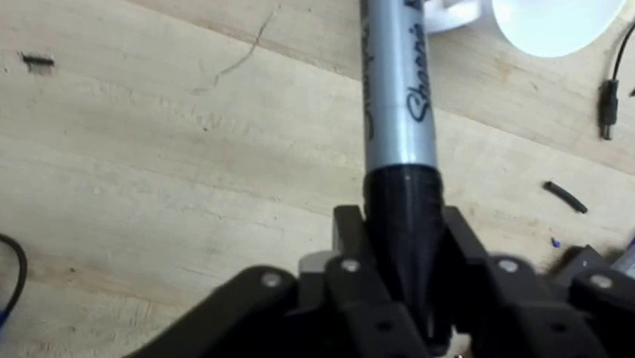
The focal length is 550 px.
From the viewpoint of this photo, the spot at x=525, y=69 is 14.4 inches away.
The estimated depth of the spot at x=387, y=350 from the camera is 3.6 inches.
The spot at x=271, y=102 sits 13.2 inches from the camera.
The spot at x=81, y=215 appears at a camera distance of 13.2 inches.
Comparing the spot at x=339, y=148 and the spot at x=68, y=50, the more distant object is the spot at x=339, y=148.
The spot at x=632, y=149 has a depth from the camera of 16.2 inches.
